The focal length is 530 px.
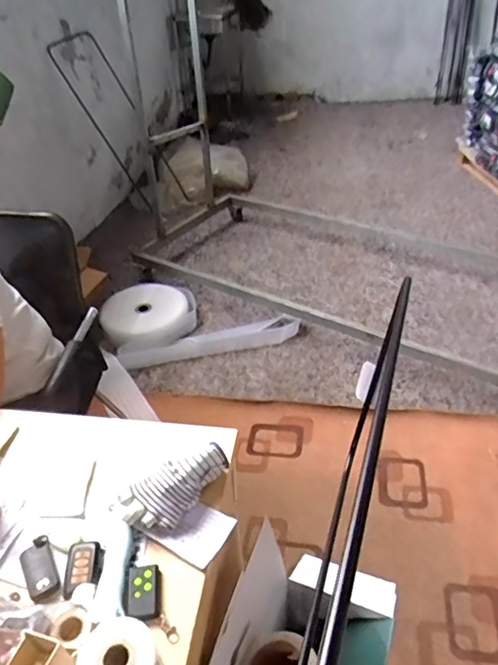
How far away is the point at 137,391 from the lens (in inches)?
75.62

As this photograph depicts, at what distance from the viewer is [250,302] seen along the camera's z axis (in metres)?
2.312

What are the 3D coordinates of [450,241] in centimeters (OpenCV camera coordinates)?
(101.5, -45.8, 266.2)

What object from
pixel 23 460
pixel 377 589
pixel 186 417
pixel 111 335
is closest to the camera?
pixel 23 460

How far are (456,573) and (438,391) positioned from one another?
66.1cm

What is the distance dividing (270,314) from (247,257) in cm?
62.0

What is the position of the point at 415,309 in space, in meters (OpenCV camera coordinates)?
(0.714, -0.100, 2.265)

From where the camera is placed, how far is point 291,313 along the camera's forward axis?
7.100 feet

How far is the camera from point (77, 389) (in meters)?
1.370

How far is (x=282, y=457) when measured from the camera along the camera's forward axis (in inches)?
66.49

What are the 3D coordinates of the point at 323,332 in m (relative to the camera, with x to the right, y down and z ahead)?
(0.303, -0.002, 2.144)

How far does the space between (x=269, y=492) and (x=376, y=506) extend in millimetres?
319

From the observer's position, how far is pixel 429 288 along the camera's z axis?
2.436 metres

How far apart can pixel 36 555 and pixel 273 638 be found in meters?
0.417

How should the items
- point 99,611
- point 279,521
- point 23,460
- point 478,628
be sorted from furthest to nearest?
point 279,521 > point 478,628 > point 23,460 > point 99,611

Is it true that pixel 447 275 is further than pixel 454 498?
Yes

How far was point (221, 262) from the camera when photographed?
2721 mm

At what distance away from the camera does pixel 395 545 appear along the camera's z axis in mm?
1401

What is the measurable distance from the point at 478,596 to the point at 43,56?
265.8cm

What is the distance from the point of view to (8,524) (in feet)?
2.351

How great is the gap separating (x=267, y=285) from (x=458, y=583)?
1.545m

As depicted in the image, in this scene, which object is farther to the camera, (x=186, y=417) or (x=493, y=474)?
(x=186, y=417)
